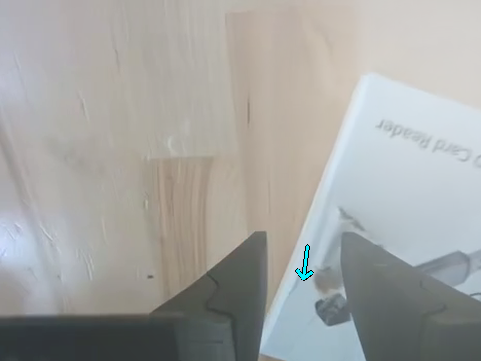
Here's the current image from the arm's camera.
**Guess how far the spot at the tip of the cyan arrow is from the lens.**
That's 16.3 centimeters.

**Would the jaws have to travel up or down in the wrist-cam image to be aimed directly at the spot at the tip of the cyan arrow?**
Direction: down.

